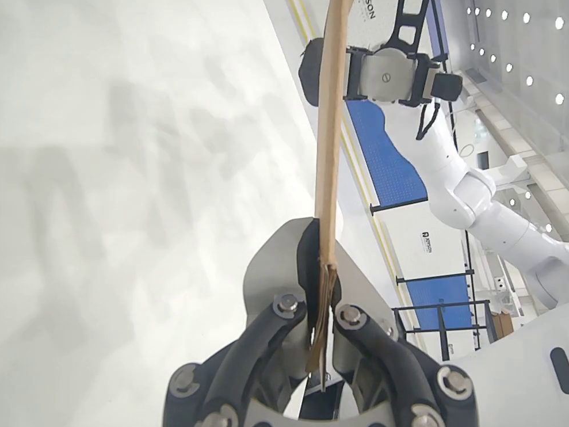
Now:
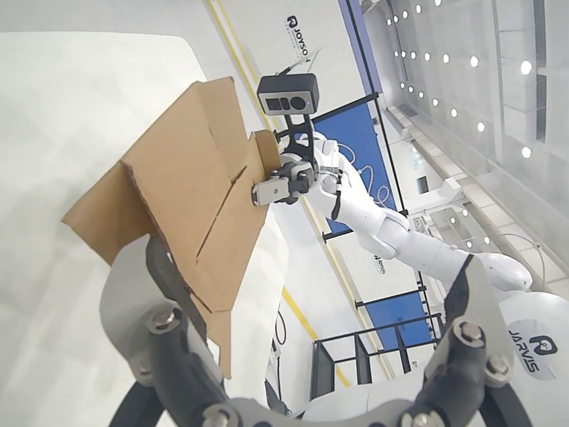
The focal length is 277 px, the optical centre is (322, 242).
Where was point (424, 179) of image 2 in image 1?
[485, 154]
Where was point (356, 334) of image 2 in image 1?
[395, 310]
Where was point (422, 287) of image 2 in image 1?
[469, 270]
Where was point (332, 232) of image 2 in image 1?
[380, 205]
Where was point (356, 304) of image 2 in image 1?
[397, 280]
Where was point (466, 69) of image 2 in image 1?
[549, 31]
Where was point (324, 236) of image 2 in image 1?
[371, 209]
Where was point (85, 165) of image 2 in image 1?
[166, 121]
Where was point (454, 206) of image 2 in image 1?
[516, 186]
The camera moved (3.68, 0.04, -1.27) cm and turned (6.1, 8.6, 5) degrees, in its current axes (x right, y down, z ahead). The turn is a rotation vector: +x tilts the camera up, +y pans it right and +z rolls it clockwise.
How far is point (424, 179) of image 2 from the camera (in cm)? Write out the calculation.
In image 1: (485, 154)
Lens distortion: small
Without the rotation = (485, 154) rotated by (-6.1, -8.6, -5) degrees = (424, 180)
Parallax in y = 180 − 179 = 1 px, too small to triangulate
Estimated depth ≈ 621.4 cm
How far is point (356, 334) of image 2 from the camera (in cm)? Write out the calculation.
In image 1: (395, 310)
Lens distortion: small
Without the rotation = (395, 310) rotated by (-6.1, -8.6, -5) degrees = (360, 335)
Parallax in x = 360 − 356 = 4 px, too small to triangulate
Estimated depth ≈ 224.4 cm
